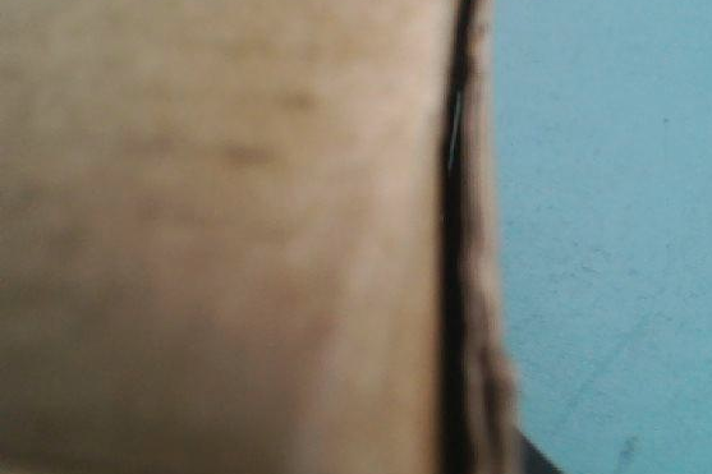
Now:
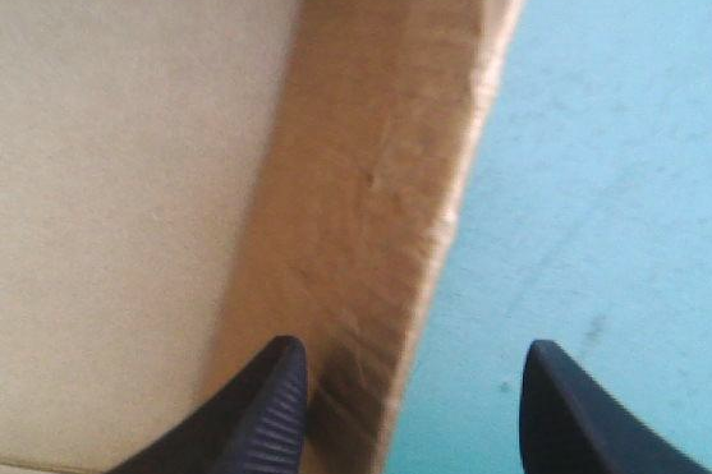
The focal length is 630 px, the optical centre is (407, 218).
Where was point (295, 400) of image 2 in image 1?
on the gripper
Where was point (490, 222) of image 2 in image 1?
[538, 355]
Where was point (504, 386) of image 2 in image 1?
out of view
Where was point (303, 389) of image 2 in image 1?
on the gripper
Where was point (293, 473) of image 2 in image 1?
on the gripper
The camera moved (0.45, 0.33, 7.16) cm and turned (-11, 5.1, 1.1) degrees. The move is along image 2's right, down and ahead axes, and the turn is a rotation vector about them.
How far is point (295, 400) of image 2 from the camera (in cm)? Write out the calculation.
Match in image 1: it moves with the camera, so can't triangulate
Estimated depth ≈ 11.0 cm
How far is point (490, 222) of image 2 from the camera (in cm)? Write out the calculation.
Match in image 1: (538, 355)
Lens distortion: small
Corrected for the turn = (538, 355) rotated by (11, -5.1, -1.1) degrees = (479, 229)
Parallax in x = 479 - 490 = -11 px
Pixels from centre = 479 - 407 = 72 px
Depth = (focal length · move right - pixels from centre · move ahead) / parallax = (630 · 0.45 - 72 · 7.16) / (-11) = (283.5 - 515.52) / (-11) = -232.02 / (-11) = 21.1 cm
